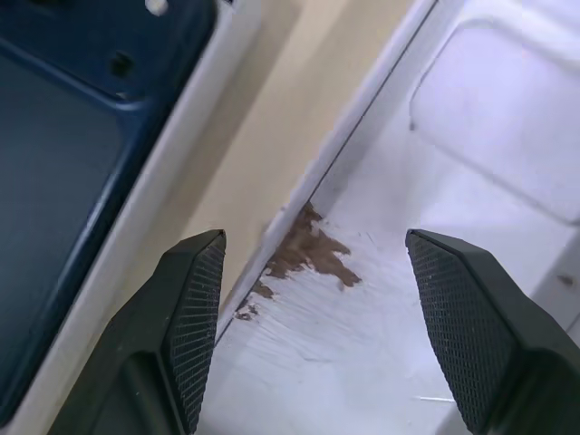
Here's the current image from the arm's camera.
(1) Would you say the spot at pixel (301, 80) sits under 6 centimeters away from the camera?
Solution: No.
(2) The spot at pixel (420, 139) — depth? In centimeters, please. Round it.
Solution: The camera is 11 centimeters from the spot at pixel (420, 139).
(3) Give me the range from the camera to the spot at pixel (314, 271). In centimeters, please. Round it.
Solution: It's about 12 centimeters away.
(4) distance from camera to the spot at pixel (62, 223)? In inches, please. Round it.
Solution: The camera is 4 inches from the spot at pixel (62, 223).
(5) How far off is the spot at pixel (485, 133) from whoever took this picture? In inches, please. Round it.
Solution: Estimated at 4 inches.
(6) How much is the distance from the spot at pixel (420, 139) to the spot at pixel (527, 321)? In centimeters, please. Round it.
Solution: Best guess: 7 centimeters.
